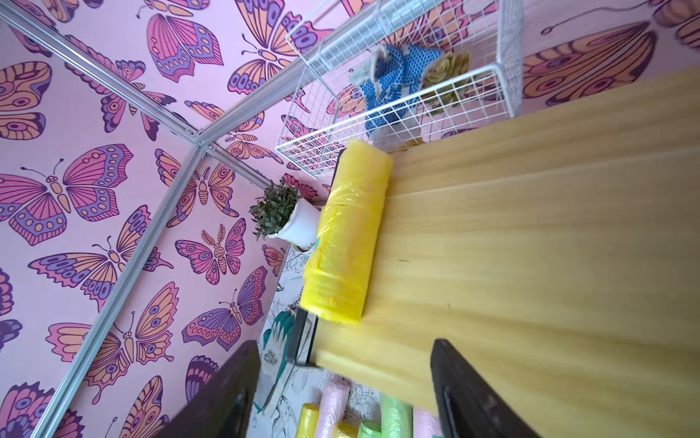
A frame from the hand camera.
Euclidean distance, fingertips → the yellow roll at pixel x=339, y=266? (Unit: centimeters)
8.6
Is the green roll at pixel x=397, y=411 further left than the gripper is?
no
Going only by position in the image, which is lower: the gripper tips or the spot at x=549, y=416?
the spot at x=549, y=416
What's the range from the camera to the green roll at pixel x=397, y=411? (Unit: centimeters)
43.1
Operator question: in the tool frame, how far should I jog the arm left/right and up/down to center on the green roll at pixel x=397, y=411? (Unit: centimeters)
right 9.3, then down 39.2
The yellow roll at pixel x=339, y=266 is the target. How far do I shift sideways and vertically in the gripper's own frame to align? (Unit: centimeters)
left 0.4, then down 2.4
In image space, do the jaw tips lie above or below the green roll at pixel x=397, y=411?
above
